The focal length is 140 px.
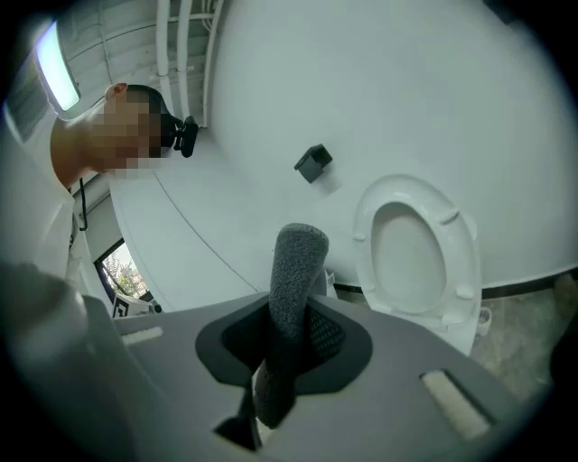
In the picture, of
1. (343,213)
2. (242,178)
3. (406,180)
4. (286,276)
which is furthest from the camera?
(242,178)

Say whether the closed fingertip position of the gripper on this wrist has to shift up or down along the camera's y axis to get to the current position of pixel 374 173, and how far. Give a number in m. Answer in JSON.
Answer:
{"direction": "up", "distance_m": 0.291}

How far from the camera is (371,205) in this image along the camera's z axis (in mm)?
345

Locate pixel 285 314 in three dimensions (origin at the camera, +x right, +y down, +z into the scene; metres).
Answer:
(-0.002, 0.063, 0.086)

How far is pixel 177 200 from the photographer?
1326 mm

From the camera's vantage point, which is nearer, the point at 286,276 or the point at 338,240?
the point at 286,276

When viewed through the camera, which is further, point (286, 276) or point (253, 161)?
point (253, 161)

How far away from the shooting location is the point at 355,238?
42.2cm

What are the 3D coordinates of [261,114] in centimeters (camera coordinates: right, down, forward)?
(-18.7, -78.3, 78.9)

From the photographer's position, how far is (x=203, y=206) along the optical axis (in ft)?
4.723

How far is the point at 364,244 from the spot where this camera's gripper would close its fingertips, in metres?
0.386

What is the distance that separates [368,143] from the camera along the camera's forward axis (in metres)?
0.480

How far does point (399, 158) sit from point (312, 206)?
0.616m

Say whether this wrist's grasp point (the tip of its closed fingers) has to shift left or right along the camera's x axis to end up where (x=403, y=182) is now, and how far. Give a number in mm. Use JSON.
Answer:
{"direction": "right", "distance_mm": 278}

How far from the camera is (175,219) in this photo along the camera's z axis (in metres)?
1.278

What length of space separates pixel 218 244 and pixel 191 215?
0.471 meters

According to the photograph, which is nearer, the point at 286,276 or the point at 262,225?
the point at 286,276

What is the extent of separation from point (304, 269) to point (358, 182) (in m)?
0.681

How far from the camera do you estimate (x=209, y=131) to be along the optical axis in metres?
1.541

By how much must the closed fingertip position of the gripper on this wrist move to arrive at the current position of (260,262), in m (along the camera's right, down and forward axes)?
(-0.314, 0.369, 1.428)

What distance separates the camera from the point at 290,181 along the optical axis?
39.05 inches

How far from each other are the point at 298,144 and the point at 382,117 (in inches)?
19.02

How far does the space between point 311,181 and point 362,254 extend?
487 mm

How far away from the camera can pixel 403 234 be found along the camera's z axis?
318 millimetres

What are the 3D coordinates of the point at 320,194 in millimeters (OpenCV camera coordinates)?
(206, -203, 855)

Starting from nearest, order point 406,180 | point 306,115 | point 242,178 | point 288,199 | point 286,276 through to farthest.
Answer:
point 286,276 → point 406,180 → point 306,115 → point 288,199 → point 242,178

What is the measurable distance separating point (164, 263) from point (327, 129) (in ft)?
5.961
